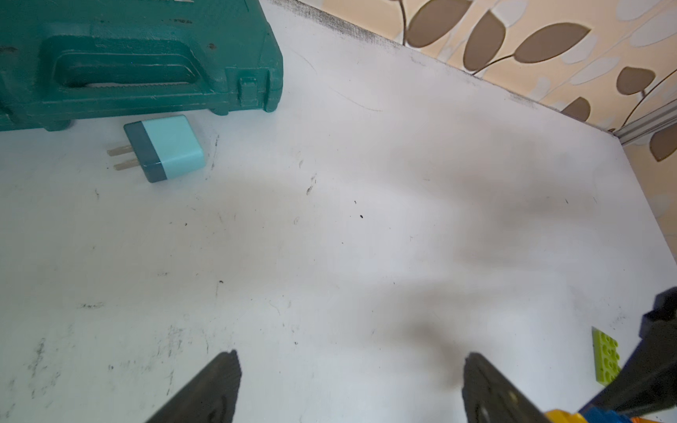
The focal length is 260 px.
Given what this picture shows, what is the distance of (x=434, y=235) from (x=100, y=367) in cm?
31.0

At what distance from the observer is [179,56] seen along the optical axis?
9.19 inches

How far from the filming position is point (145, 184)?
22.5cm

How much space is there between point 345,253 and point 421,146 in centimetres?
18.9

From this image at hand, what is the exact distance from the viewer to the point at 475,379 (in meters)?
0.082

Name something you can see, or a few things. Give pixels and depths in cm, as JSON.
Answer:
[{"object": "pale blue charger plug", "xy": [164, 148], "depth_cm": 21.4}, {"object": "lime brick", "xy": [606, 353], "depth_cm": 32.8}]

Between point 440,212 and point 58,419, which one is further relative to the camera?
point 440,212

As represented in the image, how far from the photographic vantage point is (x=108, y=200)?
21.2 cm

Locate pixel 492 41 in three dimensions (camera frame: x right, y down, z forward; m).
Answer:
(0.270, -0.278, 0.453)

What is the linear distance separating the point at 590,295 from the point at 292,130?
0.483m

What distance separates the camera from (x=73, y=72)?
213 mm

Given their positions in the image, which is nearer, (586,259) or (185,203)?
(185,203)

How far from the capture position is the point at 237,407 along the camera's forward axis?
0.192 meters

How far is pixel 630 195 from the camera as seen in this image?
1.776 feet

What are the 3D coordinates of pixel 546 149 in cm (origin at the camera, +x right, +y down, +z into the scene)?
(39.2, -10.8, 47.7)

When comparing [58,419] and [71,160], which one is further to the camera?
[71,160]

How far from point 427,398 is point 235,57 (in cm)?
33.6

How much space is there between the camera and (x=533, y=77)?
1.680 feet
